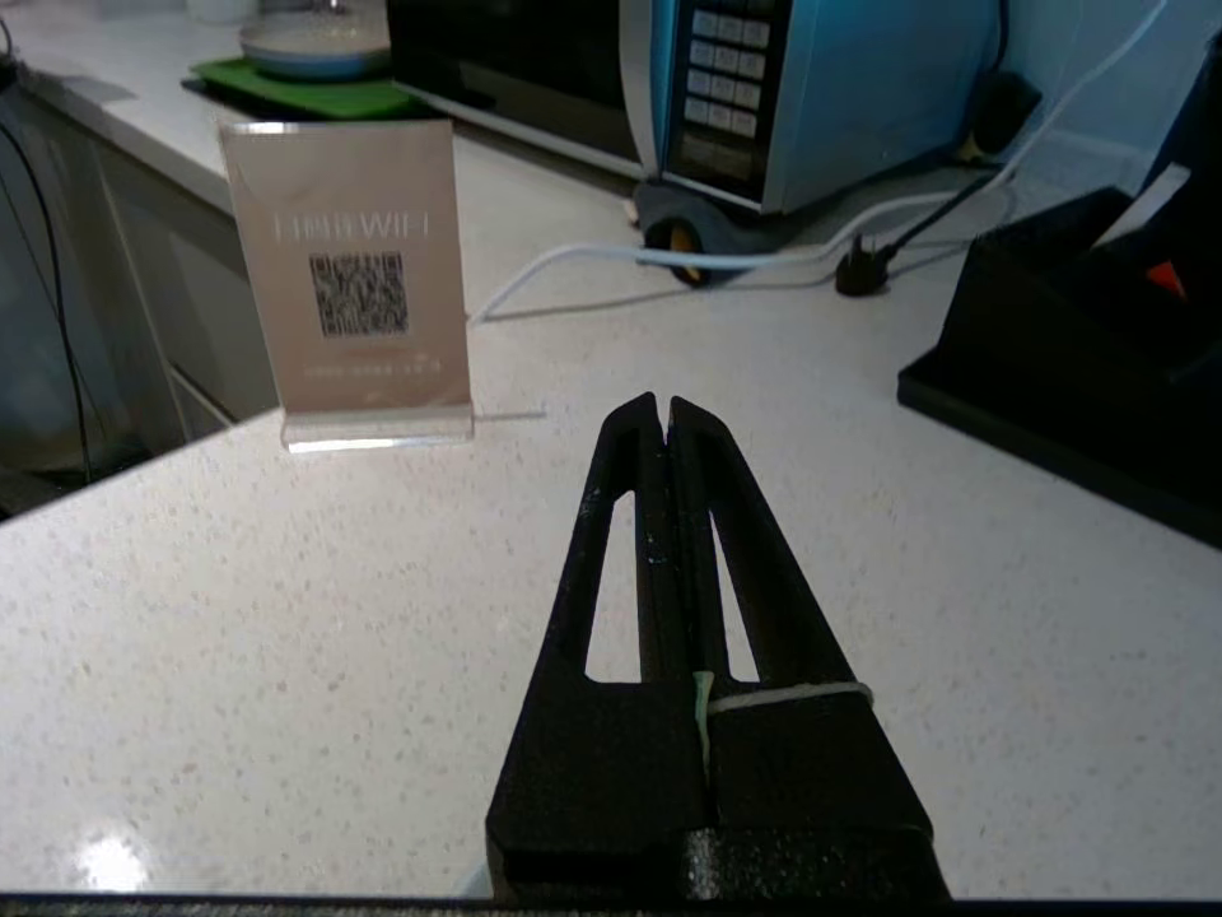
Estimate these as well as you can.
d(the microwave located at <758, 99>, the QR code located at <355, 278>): 332 millimeters
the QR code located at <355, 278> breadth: 42 millimeters
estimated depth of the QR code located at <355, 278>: 401 millimeters
